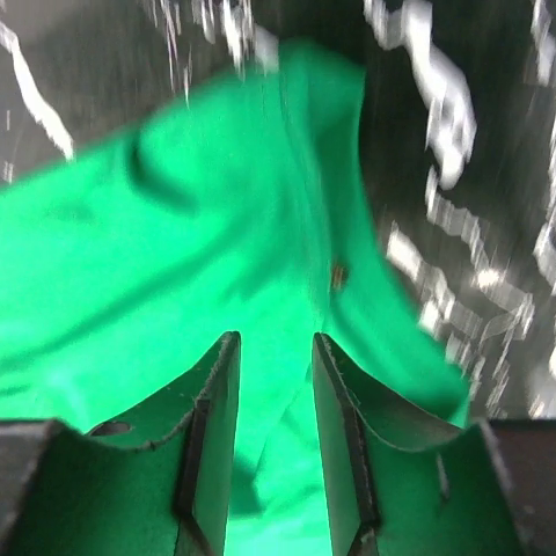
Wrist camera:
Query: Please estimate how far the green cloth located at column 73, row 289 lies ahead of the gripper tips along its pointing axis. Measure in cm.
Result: 6.1 cm
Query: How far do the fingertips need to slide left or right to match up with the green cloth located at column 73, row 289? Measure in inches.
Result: left 4.0 in
